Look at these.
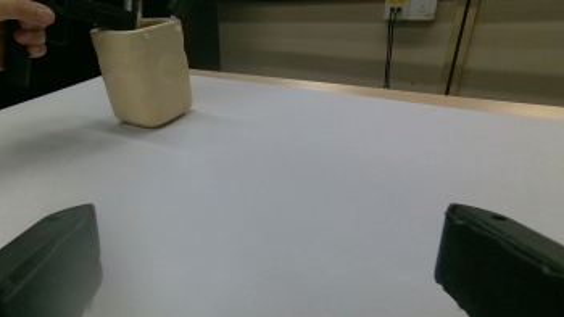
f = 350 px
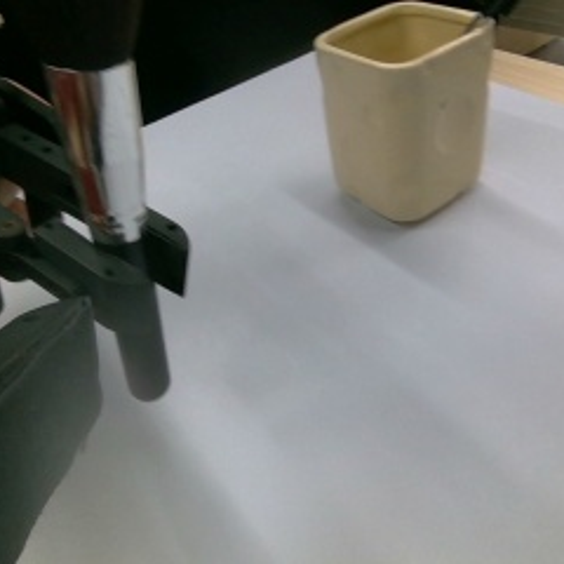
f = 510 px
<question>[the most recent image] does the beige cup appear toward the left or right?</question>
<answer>Right.</answer>
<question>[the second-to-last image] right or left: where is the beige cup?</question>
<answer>Left.</answer>
